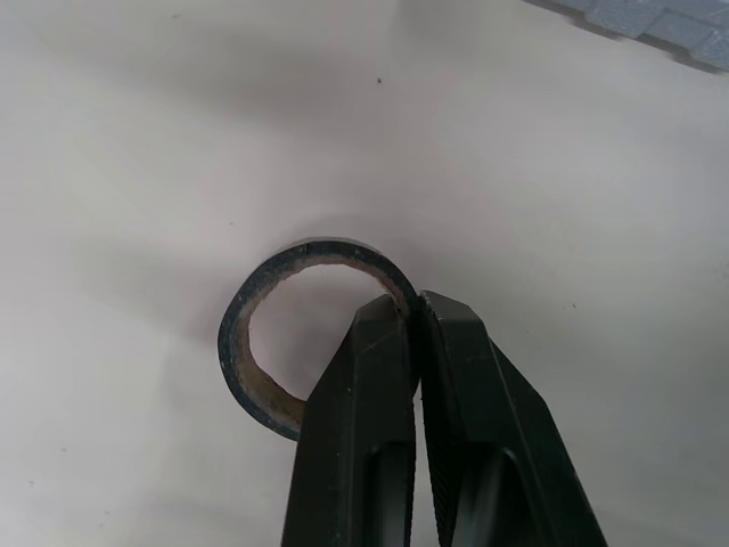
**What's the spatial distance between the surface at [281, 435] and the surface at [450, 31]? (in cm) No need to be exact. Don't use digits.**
Ten centimetres.

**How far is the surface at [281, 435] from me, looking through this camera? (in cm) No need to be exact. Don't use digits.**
Nine centimetres.

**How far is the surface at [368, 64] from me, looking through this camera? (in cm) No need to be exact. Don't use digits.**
Eleven centimetres.

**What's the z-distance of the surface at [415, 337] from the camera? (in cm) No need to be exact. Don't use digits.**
Nine centimetres.

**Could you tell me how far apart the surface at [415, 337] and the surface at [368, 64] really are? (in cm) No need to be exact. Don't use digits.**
Six centimetres.

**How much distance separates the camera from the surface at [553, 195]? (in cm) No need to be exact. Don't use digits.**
Ten centimetres.

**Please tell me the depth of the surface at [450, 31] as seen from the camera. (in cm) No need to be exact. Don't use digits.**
Ten centimetres.

